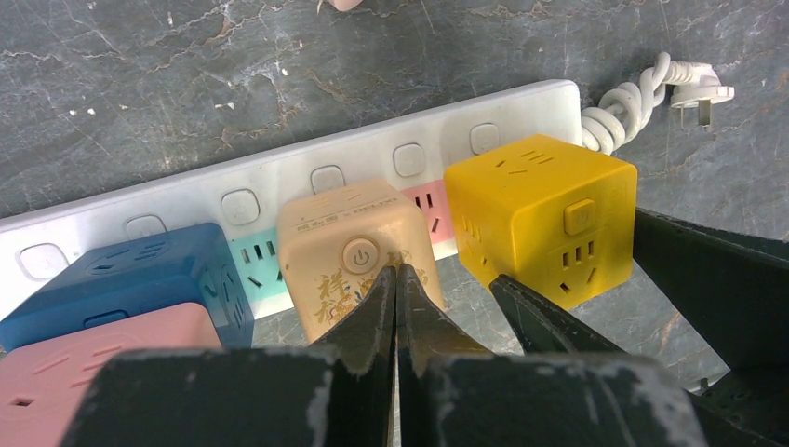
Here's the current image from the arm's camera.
With respect to the pink cube at (50, 368), is the white power strip at (234, 193) on the right or the left as seen in the photo?
Answer: right
versus the pink cube at (50, 368), is the white power strip at (234, 193) farther or closer in camera depth?
Answer: farther
Please indicate whether the blue cube at (135, 277) is to the left or right of the robot's gripper in the image.
Answer: left
Looking at the picture, is the pink cube at (50, 368) down or up from the blue cube at (135, 277)? Just say which.
Answer: down
Considering only the image's vertical axis, to reach the white power strip at (234, 193), which way does the pink cube at (50, 368) need to move?
Answer: up
